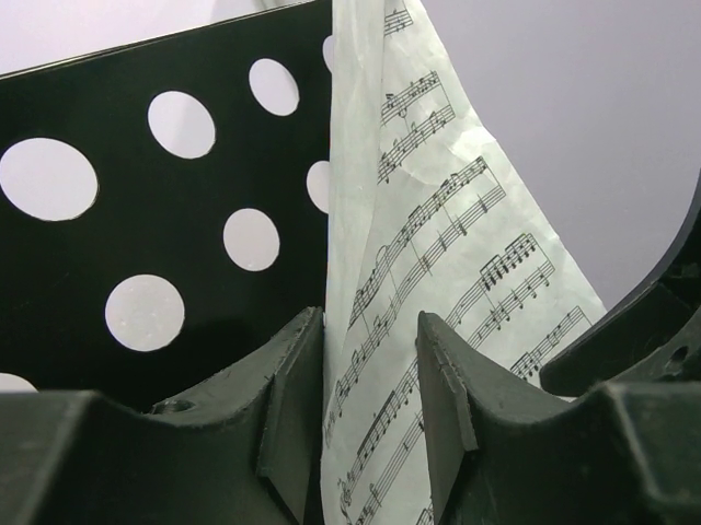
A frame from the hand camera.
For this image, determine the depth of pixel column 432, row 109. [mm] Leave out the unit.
239
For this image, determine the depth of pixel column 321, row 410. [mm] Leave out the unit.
149
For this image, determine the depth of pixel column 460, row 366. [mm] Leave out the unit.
94
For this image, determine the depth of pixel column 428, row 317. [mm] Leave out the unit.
134
